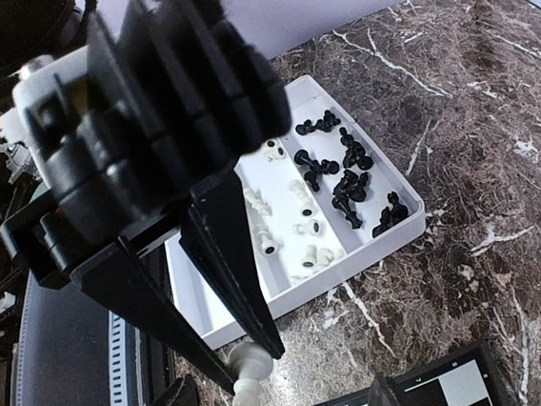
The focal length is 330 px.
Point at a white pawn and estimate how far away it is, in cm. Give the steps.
Pixel: (311, 228)
Endpoints: (292, 227), (320, 227)
Apparent size = 320 - 292 = 28 px
Physical size ≈ 3.1 cm
Depth = focal length * physical size / apparent size = 330 * 3.1 / 28 = 36.5 cm
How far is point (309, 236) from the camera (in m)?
0.343
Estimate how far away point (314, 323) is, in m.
0.305
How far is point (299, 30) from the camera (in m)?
0.541
